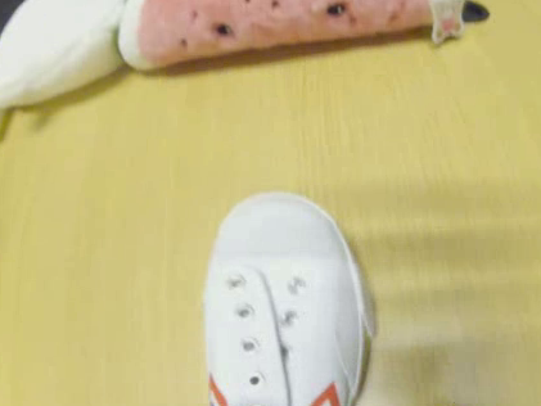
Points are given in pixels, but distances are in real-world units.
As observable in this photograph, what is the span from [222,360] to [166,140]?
0.647ft

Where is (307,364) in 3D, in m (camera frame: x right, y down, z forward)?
(0.015, 0.080, 0.167)

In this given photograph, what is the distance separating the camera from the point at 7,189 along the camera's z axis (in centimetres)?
33.5

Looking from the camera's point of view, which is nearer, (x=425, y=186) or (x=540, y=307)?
(x=540, y=307)

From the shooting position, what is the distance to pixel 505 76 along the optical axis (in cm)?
26.9

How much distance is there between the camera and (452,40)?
0.298 m

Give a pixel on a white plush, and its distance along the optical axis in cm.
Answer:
(55,37), 30.3 cm

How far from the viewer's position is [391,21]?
0.910 feet

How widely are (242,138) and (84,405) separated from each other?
0.233 m

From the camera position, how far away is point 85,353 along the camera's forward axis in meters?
0.237

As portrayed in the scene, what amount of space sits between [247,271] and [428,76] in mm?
214

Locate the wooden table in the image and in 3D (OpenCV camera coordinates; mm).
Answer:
(537, 275), at (148, 43, 193)

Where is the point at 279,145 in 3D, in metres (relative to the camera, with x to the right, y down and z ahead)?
(0.005, -0.044, 0.278)

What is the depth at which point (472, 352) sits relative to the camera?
182mm

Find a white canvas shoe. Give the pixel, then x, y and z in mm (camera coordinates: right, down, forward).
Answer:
[284, 352], at (5, 75, 172)

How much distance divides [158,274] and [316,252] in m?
0.111

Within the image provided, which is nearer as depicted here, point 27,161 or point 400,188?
point 400,188

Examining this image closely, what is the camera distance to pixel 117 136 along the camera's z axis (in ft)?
1.059

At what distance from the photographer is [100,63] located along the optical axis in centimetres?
33.5

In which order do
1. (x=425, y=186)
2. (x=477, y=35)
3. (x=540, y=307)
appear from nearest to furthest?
(x=540, y=307), (x=425, y=186), (x=477, y=35)
